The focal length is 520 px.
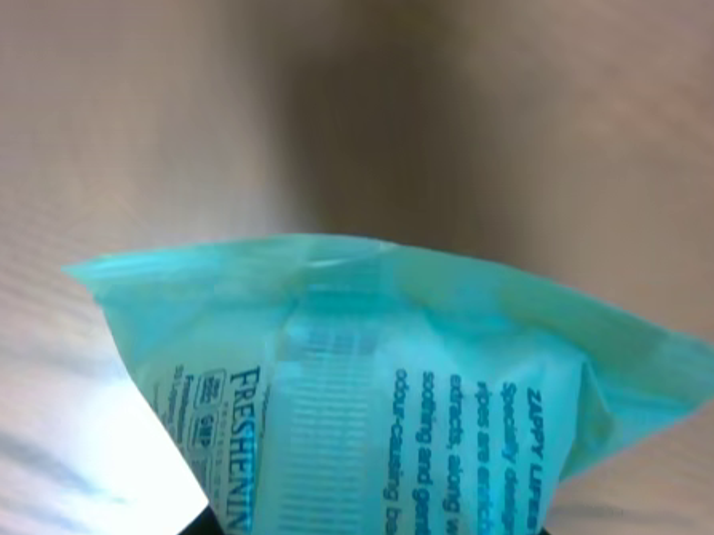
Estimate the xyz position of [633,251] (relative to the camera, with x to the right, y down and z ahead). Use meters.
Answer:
(0.148, -0.009, 0.273)

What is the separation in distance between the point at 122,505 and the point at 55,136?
17.3cm

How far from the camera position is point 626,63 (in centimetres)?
26.2

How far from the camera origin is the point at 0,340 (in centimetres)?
23.4

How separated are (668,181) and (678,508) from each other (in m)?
0.188

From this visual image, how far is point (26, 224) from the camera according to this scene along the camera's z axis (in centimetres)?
23.0

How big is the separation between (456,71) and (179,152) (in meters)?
0.136

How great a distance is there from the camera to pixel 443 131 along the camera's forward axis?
0.252 meters

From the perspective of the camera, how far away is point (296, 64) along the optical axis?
240 mm

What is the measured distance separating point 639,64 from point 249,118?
201mm

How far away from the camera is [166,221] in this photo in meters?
0.239

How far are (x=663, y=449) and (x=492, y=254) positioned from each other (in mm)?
154

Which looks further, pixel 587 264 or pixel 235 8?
pixel 587 264

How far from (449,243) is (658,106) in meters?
0.135

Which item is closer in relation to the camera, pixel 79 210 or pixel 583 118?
pixel 79 210

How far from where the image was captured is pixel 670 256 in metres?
0.276

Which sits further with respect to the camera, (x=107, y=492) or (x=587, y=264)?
(x=587, y=264)

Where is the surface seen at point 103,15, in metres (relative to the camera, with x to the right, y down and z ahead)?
(-0.111, -0.110, 0.227)

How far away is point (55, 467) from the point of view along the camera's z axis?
24.2 centimetres

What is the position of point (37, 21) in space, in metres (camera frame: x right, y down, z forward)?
(-0.137, -0.105, 0.223)

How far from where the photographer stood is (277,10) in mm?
236
